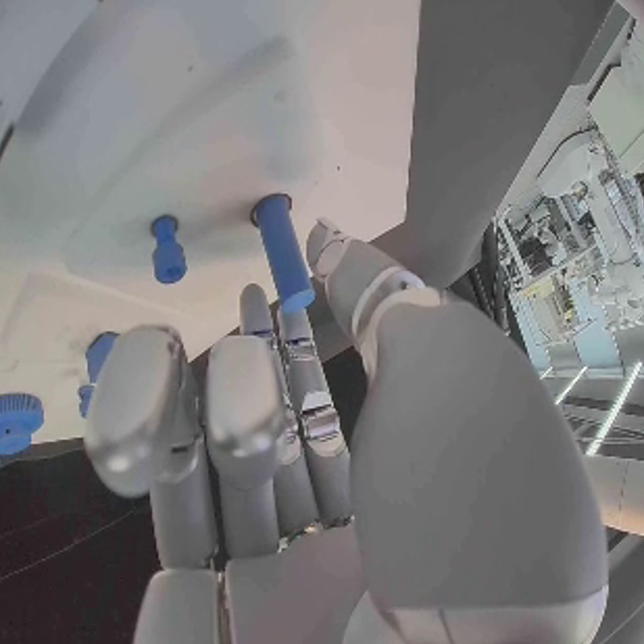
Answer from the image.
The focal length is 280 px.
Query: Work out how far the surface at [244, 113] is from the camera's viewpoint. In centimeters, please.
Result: 9.1
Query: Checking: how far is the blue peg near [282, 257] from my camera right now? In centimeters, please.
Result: 12.3
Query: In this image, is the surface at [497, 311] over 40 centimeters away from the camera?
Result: Yes.
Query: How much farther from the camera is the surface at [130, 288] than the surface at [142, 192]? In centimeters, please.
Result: 3.6
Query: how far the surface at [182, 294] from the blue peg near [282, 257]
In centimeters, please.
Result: 7.5
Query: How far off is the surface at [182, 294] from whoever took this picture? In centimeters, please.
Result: 15.9
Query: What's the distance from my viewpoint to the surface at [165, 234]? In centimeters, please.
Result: 10.4
